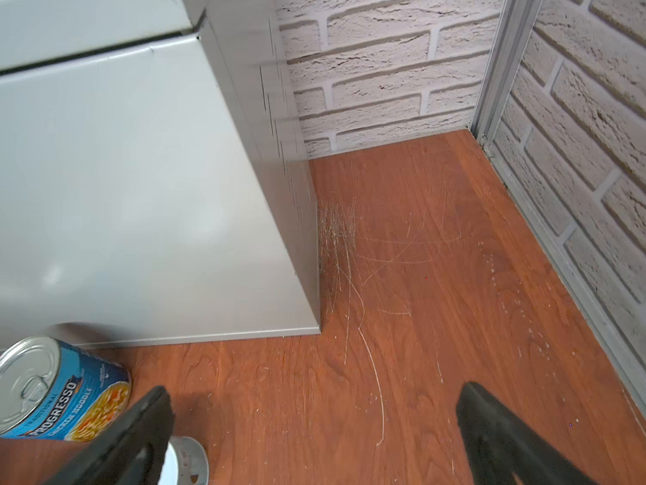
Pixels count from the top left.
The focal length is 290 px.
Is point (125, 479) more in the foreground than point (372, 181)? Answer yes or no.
yes
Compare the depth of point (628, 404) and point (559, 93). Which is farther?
point (559, 93)
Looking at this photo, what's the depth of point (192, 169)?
about 15.7cm
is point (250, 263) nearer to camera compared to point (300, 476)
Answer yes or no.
yes
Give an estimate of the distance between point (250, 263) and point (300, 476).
about 22.0cm
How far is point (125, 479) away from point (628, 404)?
about 42.5cm
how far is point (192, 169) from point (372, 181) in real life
about 38.5cm
